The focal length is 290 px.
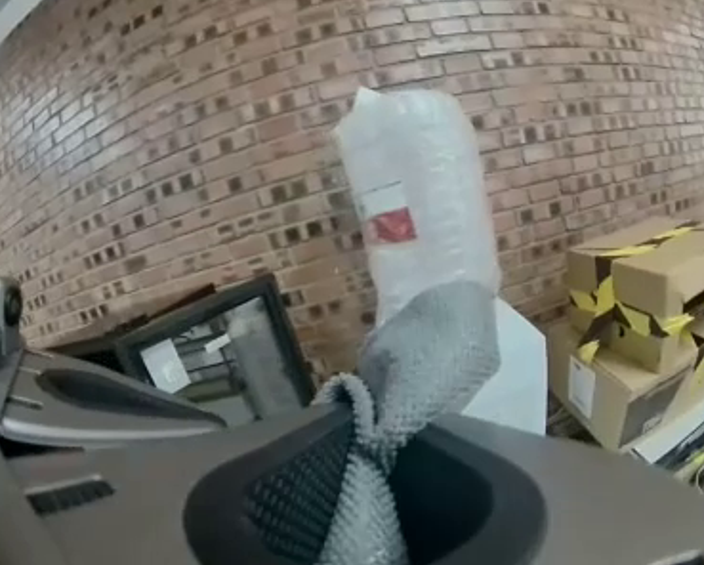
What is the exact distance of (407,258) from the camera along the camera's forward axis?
0.451 metres

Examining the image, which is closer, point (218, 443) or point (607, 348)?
point (218, 443)

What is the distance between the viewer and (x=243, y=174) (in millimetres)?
690

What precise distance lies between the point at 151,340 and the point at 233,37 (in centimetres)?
75.5

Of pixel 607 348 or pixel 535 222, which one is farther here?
pixel 535 222

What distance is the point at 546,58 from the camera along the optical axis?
0.572 meters

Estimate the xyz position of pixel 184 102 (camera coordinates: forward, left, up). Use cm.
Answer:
(63.7, 45.9, 47.3)

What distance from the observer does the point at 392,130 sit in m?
0.390

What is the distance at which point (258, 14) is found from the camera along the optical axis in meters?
0.568

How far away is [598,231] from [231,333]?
41.96 inches

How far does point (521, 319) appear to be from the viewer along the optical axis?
48.4cm

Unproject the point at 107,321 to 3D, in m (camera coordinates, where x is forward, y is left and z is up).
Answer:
(0.821, 0.821, -0.142)

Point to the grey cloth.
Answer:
(416, 348)

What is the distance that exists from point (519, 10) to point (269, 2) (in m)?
0.698

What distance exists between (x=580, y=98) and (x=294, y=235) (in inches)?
36.46

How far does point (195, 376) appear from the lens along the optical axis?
0.522m

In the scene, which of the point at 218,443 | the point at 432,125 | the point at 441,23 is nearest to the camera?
the point at 218,443

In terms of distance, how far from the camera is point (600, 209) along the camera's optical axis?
0.699m
